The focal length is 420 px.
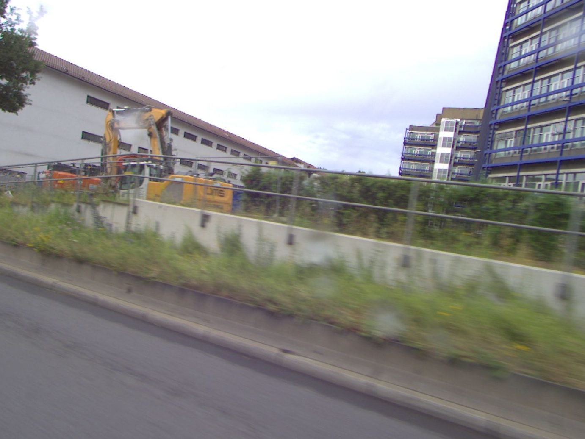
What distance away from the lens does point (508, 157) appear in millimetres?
38558

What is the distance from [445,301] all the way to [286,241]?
2921mm

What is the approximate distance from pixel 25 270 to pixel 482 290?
25.0 ft

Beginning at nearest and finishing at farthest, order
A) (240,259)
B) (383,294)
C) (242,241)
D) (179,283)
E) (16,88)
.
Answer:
(383,294) → (179,283) → (240,259) → (242,241) → (16,88)

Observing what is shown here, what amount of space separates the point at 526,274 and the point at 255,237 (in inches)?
170

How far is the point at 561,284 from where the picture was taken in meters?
5.82

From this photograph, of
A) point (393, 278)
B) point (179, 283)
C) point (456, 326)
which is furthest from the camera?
point (393, 278)

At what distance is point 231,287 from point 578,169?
33694mm

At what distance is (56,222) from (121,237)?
2.42m

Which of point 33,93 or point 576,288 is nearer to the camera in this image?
point 576,288

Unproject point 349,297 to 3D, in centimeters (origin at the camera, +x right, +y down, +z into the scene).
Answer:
(76, 103, 582)

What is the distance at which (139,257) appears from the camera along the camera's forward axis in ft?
23.4

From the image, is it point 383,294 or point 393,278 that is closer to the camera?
point 383,294

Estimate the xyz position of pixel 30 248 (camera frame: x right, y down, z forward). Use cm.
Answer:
(-511, 55, 771)

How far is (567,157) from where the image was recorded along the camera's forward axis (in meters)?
32.1

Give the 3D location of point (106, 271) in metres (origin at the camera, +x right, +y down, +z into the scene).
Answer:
(-3.13, 0.84, 6.75)

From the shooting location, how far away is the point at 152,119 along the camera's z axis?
63.7 ft

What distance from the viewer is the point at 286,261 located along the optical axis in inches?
283

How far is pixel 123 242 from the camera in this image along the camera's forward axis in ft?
27.2

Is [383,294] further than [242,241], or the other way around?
[242,241]

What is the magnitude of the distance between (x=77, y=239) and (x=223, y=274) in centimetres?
370

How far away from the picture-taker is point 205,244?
831cm

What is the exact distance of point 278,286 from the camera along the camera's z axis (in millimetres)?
6128
